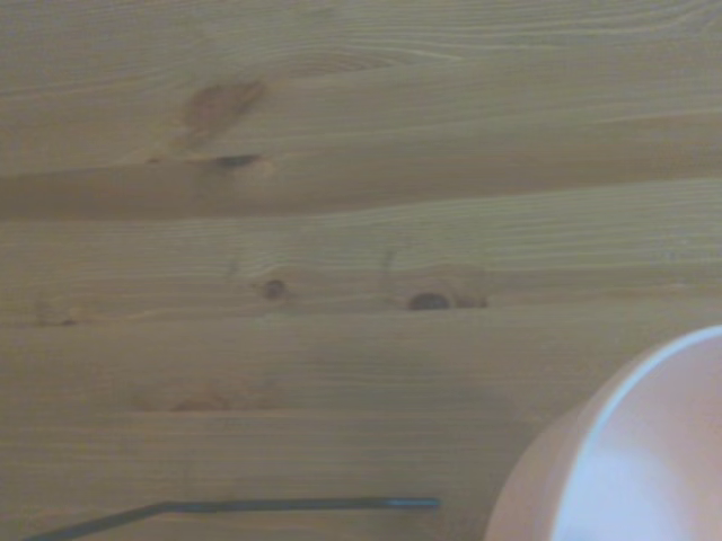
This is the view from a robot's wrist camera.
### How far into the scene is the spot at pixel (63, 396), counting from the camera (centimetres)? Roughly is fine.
The camera is 36 centimetres from the spot at pixel (63, 396).

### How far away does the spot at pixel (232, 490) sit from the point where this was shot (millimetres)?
Close to 322 millimetres.

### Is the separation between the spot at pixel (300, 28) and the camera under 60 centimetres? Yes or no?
yes

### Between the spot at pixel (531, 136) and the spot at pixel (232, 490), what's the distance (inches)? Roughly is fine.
About 9 inches apart.

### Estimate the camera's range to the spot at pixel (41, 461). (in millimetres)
It's roughly 347 millimetres from the lens.

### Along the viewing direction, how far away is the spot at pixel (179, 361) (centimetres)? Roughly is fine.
About 35 centimetres from the camera.

